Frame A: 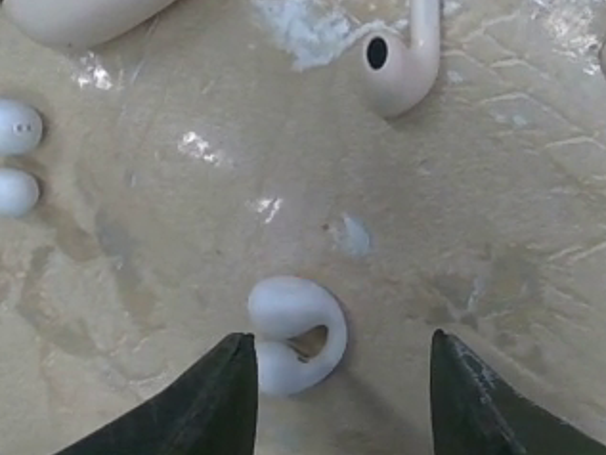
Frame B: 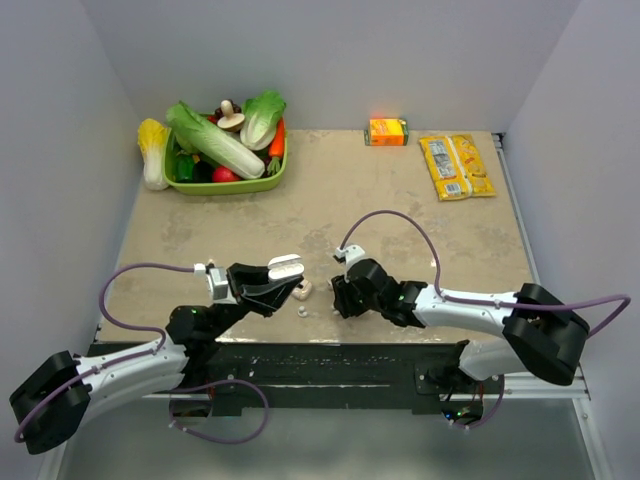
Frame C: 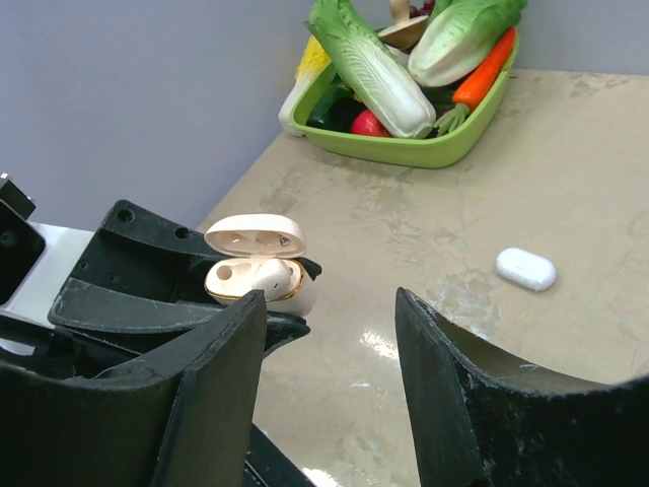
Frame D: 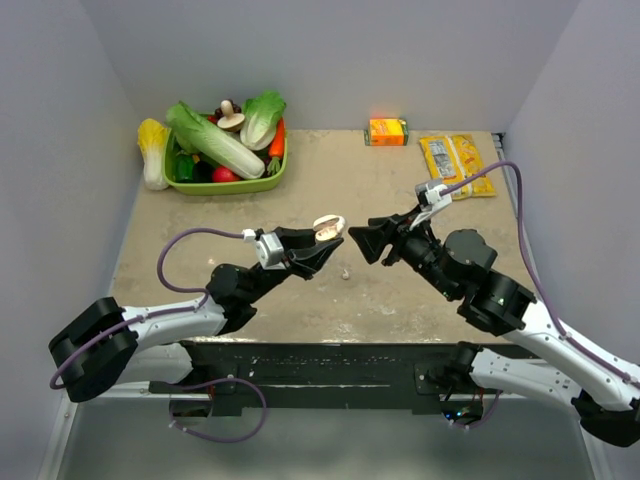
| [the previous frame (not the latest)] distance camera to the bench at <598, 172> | 507 millimeters |
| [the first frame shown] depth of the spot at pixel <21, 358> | 198 millimeters |
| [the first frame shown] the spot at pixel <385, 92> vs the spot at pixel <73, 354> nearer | the spot at pixel <385, 92> |
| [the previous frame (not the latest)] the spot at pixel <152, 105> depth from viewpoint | 682 millimeters |
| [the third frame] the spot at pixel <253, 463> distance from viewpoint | 480 millimeters |
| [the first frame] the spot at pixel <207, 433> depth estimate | 94 millimeters |
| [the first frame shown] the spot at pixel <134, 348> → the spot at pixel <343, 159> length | 71 millimeters |
